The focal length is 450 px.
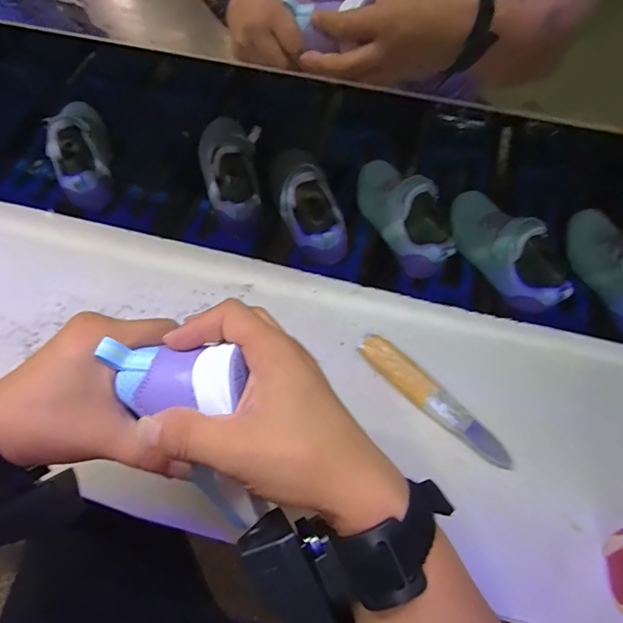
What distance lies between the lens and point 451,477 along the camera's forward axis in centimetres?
39.6

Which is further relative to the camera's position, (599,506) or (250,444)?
(599,506)

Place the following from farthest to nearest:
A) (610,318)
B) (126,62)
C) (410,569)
(126,62) → (610,318) → (410,569)

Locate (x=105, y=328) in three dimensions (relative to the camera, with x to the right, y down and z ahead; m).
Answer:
(-0.123, 0.010, 0.271)

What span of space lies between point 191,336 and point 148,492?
195mm

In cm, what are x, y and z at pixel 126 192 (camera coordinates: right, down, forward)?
(-25.1, -16.2, 61.4)

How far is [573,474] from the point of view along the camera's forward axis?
15.11 inches

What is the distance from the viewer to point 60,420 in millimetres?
251

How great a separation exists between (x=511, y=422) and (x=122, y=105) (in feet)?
2.735

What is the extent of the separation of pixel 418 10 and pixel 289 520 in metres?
0.435

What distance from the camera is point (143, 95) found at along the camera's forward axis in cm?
83.4

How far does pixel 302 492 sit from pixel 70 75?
0.899 m

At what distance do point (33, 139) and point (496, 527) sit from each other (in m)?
0.775

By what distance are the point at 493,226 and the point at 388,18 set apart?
26.8 centimetres

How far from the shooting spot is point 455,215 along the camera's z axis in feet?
1.939

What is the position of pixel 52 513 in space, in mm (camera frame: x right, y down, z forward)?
(-160, 125, 278)

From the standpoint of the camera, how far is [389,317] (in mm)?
468

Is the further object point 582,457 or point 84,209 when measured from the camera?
point 84,209

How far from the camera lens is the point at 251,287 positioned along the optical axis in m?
0.486

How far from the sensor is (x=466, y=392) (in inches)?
17.33

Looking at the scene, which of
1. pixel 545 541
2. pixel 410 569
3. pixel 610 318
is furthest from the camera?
pixel 610 318

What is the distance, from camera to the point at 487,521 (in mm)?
384
